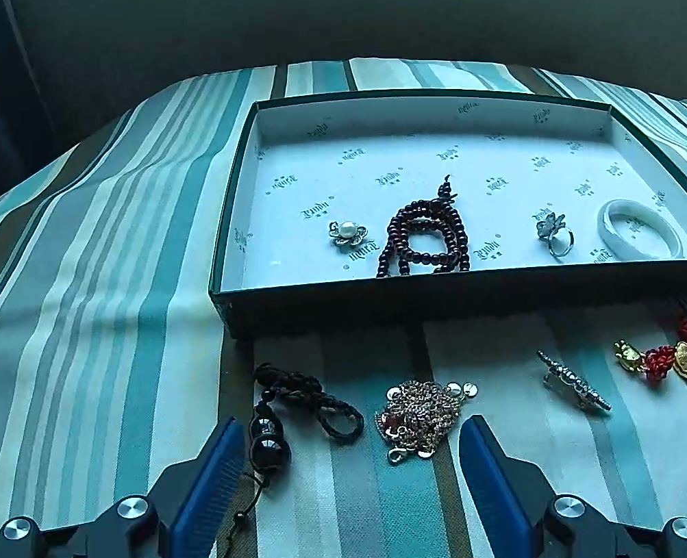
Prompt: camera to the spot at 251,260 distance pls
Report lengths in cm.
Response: 23.9 centimetres

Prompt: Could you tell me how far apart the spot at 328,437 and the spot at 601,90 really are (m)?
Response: 0.607 metres

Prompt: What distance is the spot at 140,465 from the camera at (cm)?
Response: 15.9 centimetres

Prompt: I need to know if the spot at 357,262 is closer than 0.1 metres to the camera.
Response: no

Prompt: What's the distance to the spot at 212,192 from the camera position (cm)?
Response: 29.5 centimetres

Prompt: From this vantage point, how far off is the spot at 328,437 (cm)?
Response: 16.7 centimetres

